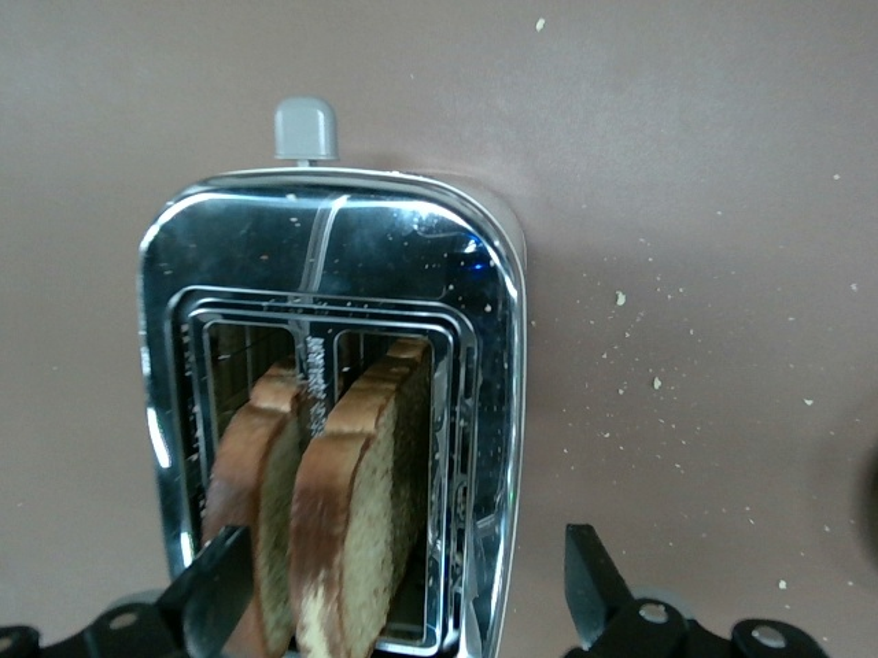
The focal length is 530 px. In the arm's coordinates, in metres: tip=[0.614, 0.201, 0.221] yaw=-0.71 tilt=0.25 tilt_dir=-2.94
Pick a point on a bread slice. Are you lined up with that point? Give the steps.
Bread slice: at (358, 514)
Spot straight below the gripper: (432, 467)
Gap right in the picture ≈ -0.022 m
Gap up in the picture ≈ -0.004 m
Picture right, in the arm's axes = (cos(yaw), sin(yaw)) = (cos(-0.71), sin(-0.71)) = (0.758, -0.652)
Picture up, in the arm's axes = (-sin(yaw), cos(yaw)) = (0.652, 0.758)
Move = gap right × picture right + gap up × picture up = -0.022 × (0.758, -0.652) + (-0.004) × (0.652, 0.758) = (-0.019, 0.011) m
New position = tip + move = (0.614, 0.201) + (-0.019, 0.011) = (0.595, 0.212) m
Distance to move = √((-0.019)² + 0.011²) = 0.022 m
Lined up (within 0.02 m)? 0.022 ≥ 0.02, so no
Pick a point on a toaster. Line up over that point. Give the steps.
Toaster: at (312, 263)
Spot straight below the gripper: (432, 467)
Gap right in the picture ≈ -0.039 m
Gap up in the picture ≈ 0.078 m
Picture right, in the arm's axes = (cos(yaw), sin(yaw)) = (cos(-0.71), sin(-0.71)) = (0.758, -0.652)
Picture up, in the arm's axes = (-sin(yaw), cos(yaw)) = (0.652, 0.758)
Move = gap right × picture right + gap up × picture up = -0.039 × (0.758, -0.652) + 0.078 × (0.652, 0.758) = (0.021, 0.085) m
New position = tip + move = (0.614, 0.201) + (0.021, 0.085) = (0.635, 0.286) m
Distance to move = √(0.021² + 0.085²) = 0.088 m
Lined up before moving (within 0.02 m)? 0.088 ≥ 0.02, so no
